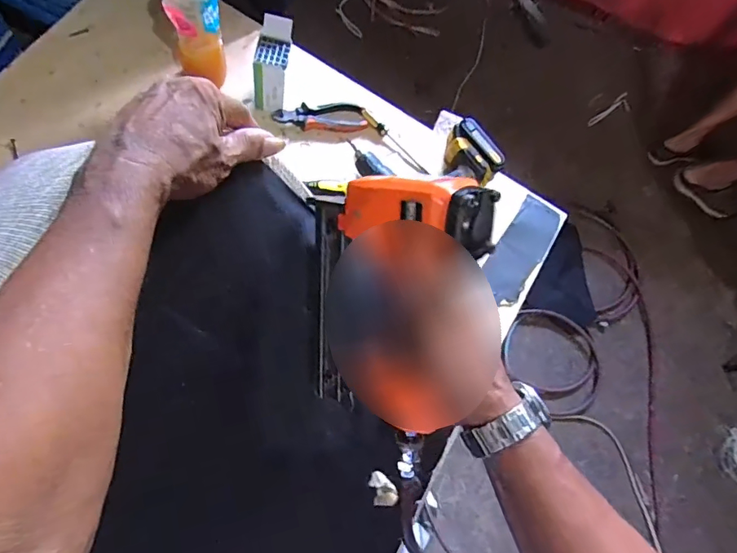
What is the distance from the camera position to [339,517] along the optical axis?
0.624m

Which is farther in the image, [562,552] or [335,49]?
[335,49]

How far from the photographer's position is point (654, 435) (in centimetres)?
130.0

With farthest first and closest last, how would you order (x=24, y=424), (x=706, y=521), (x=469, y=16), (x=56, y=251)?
(x=469, y=16)
(x=706, y=521)
(x=56, y=251)
(x=24, y=424)

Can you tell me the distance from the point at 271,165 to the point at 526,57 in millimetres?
1407

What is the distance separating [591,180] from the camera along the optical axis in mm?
1502

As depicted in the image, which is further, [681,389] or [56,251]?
[681,389]

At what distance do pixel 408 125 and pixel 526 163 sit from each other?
0.785 metres

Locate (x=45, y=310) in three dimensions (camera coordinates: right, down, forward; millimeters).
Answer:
(-154, 16, 216)

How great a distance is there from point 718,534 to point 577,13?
152.7cm

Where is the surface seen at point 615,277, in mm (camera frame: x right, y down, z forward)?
(697, 3, 1417)

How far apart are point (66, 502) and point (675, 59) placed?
1949 millimetres

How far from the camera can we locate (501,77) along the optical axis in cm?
153.0

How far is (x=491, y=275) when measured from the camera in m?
0.820

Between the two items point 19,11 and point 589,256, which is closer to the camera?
point 19,11

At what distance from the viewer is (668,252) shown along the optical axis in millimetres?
1406

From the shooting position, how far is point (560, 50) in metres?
1.541

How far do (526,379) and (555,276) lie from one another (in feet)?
0.961

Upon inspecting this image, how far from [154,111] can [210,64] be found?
1.767ft

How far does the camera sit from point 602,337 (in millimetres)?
1341

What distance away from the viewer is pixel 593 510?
317 millimetres

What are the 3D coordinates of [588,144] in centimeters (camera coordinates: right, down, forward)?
(67.2, -40.6, 152.8)

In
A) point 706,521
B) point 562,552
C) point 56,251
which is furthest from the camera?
point 706,521
